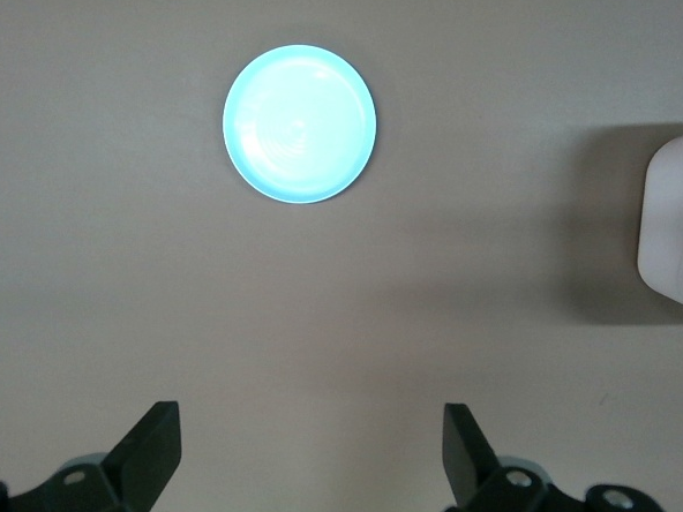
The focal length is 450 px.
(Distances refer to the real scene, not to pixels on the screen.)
Prompt: How long would a straight line from the point at (317, 457) to the point at (423, 248) be? Roughly is fine. Use a full sentence.
Response: The actual distance between the point at (317, 457) and the point at (423, 248) is close to 337 millimeters.

Prompt: i need the depth for the point at (317, 457)
Roughly is fine. Use a full sentence.
Response: The picture puts the point at (317, 457) at a depth of 641 millimeters.

Prompt: For the point at (432, 339) and the point at (483, 457), how much farther from the camera is the first? Roughly is fine. Use a full sentence.
Response: Subtracting the depth of the point at (483, 457) from that of the point at (432, 339) gives 490 millimeters.

Prompt: So how far away from us is the point at (565, 393) in this picture? Roughly is fine. Use a full sentence.
Response: The point at (565, 393) is at a depth of 615 millimeters.

Prompt: Range to the point at (423, 248)? Roughly is fine. Use a full sentence.
Response: The z-distance from the camera to the point at (423, 248) is 583 millimeters.

